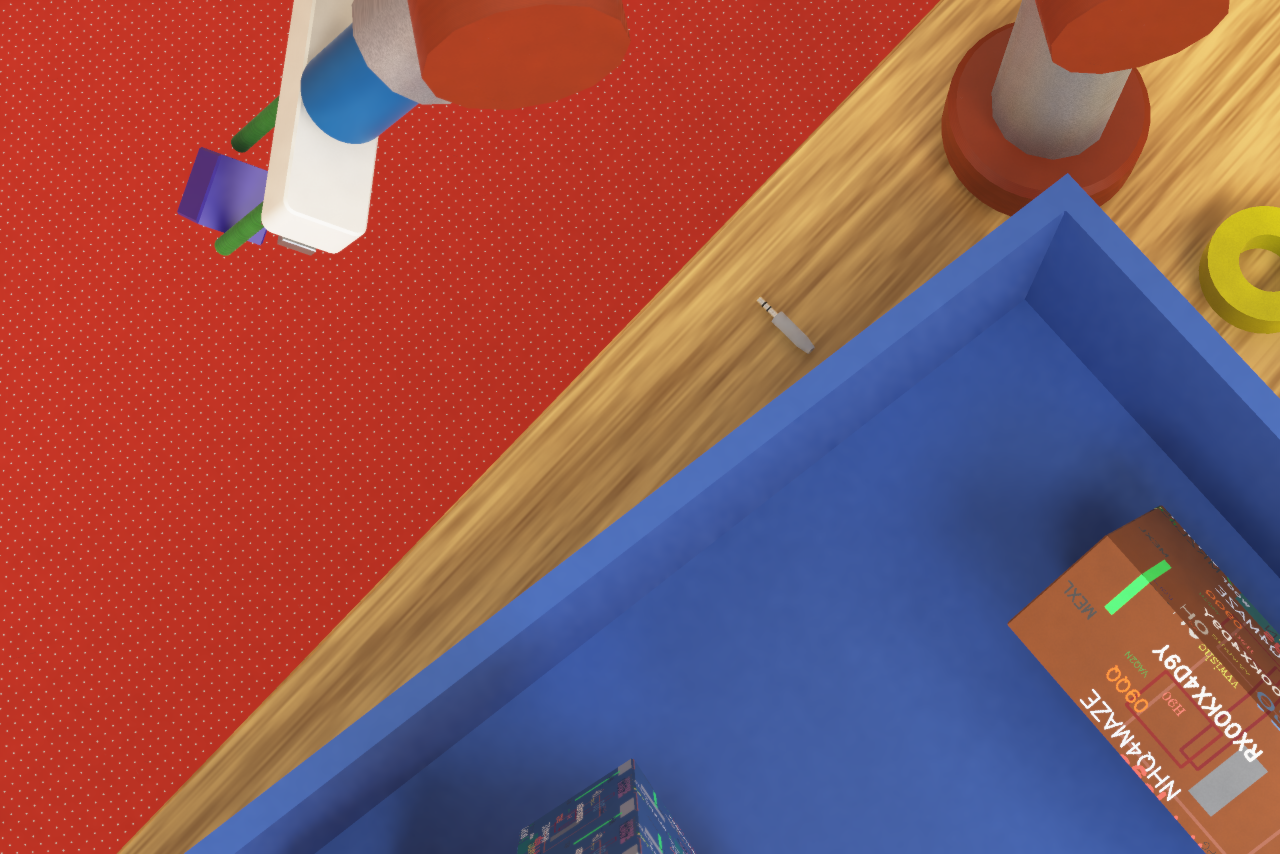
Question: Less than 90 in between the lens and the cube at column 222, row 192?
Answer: Yes

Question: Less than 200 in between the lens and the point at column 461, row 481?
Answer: Yes

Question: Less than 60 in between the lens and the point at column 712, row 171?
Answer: No

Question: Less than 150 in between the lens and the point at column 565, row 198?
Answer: Yes

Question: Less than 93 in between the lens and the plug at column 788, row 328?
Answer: Yes

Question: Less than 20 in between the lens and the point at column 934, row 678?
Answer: No

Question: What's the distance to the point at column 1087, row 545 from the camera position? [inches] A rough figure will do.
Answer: 42 in

